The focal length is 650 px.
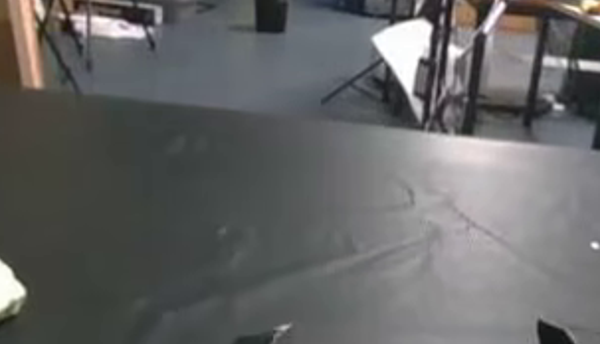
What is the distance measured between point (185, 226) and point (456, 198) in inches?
7.67

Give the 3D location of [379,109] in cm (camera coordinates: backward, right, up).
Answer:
(-352.1, 43.8, 33.7)

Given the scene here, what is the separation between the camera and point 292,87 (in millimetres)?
3875

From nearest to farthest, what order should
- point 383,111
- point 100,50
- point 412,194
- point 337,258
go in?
point 337,258 < point 412,194 < point 383,111 < point 100,50

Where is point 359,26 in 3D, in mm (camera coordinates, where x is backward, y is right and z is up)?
(-5912, 554, 1317)

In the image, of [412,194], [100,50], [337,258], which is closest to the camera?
[337,258]

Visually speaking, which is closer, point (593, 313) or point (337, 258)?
point (593, 313)

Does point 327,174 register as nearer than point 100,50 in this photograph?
Yes

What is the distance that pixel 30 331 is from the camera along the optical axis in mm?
318

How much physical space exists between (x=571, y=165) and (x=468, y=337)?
29.2cm

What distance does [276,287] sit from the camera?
0.359 m

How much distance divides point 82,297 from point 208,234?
0.090 meters

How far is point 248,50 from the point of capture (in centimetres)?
471.1

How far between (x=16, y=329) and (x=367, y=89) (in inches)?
144.26

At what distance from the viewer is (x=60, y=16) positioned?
14.695 ft

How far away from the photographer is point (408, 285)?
1.187 feet

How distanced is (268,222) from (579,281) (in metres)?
0.198

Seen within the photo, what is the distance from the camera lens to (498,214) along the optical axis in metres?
0.451

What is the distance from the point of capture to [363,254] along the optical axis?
39.4cm

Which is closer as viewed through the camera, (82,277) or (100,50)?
(82,277)

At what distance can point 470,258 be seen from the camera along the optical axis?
0.392m

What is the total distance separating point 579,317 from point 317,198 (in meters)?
0.197

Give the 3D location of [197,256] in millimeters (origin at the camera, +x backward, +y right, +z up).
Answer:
(-386, -58, -49)
